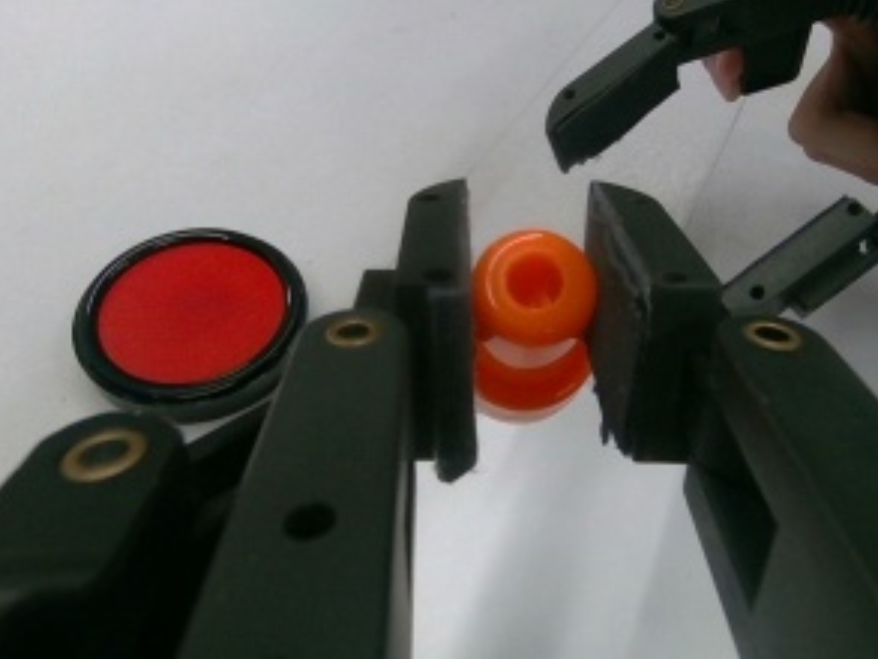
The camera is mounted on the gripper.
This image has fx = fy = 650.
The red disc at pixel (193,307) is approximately 0.054 m in width.
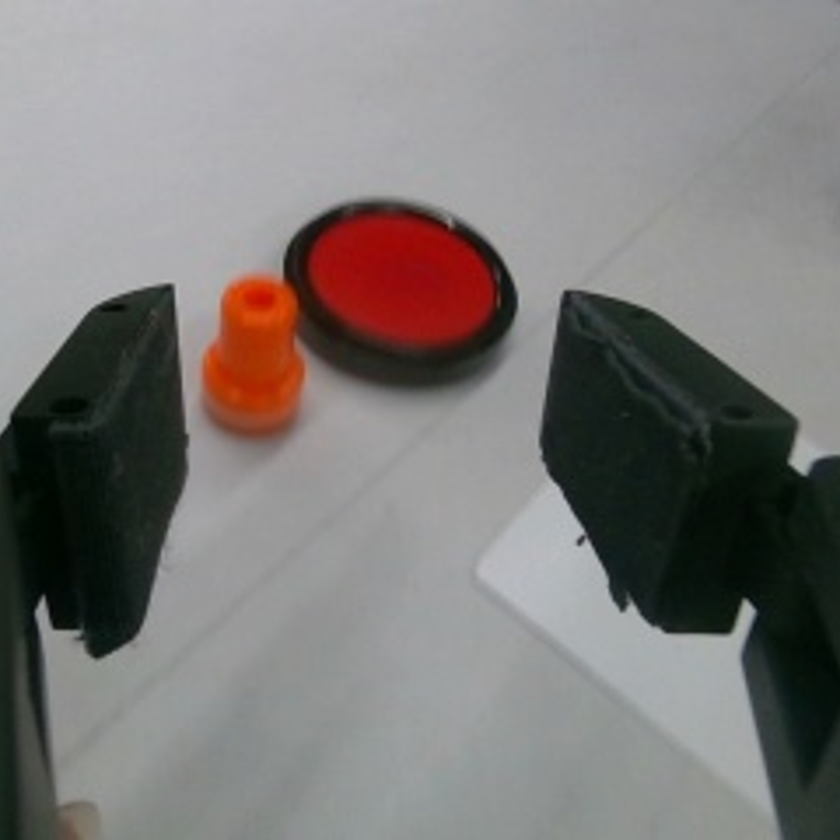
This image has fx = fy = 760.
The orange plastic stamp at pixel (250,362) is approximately 0.023 m in width.
